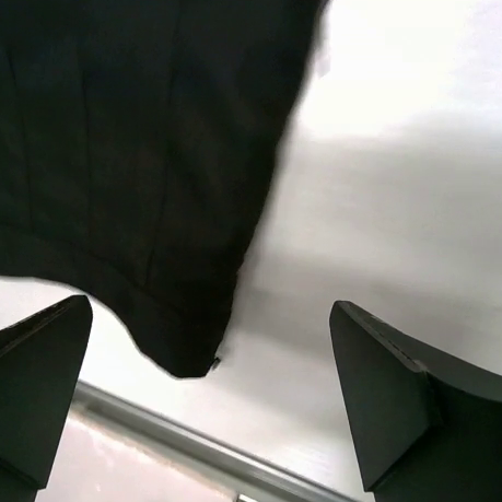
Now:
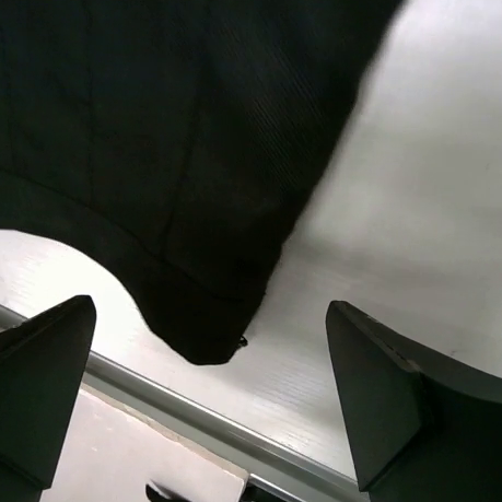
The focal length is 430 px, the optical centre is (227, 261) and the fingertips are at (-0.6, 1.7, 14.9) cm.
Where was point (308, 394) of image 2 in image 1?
[287, 415]
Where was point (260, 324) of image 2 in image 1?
[233, 346]
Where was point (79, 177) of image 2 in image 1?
[82, 232]
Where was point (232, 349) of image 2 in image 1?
[208, 363]
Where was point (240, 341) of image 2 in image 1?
[214, 358]
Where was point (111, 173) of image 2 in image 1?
[107, 226]
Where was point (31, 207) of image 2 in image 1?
[44, 258]
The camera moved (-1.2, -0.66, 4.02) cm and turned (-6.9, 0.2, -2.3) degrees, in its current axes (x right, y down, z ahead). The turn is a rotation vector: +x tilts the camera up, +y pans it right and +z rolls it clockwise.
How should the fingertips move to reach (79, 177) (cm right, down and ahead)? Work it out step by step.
Same point in image 1: (82, 232)
Lens distortion: small
With the camera's turn undone = (82, 232) rotated by (6.9, -0.2, 2.3) degrees = (80, 173)
Parallax in y = 173 − 177 = -4 px, too small to triangulate
Estimated depth ≈ 17.8 cm
Right of the camera = (x − centre x) × depth ÷ focal length = (79 − 227) × 17.8 ÷ 430 = -6.1 cm
Down from the camera = (y − centre y) × depth ÷ focal length = (177 − 261) × 17.8 ÷ 430 = -3.5 cm
From the fingertips = (right, down, depth) − fingertips = (-6.1, -3.5, 17.8) − (-0.6, 1.7, 14.9) = (-5.5, -5.2, 2.9) cm
Between the fingers? no
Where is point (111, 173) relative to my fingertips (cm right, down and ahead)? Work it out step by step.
Same point in image 1: (107, 226)
Lens distortion: small
With the camera's turn undone = (107, 226) rotated by (6.9, -0.2, 2.3) degrees = (106, 168)
Parallax in x = 106 − 111 = -5 px, too small to triangulate
Estimated depth ≈ 17.0 cm
Right of the camera = (x − centre x) × depth ÷ focal length = (111 − 227) × 17.0 ÷ 430 = -4.6 cm
Down from the camera = (y − centre y) × depth ÷ focal length = (173 − 261) × 17.0 ÷ 430 = -3.5 cm
From the fingertips = (right, down, depth) − fingertips = (-4.6, -3.5, 17.0) − (-0.6, 1.7, 14.9) = (-4.0, -5.2, 2.1) cm
Between the fingers? no
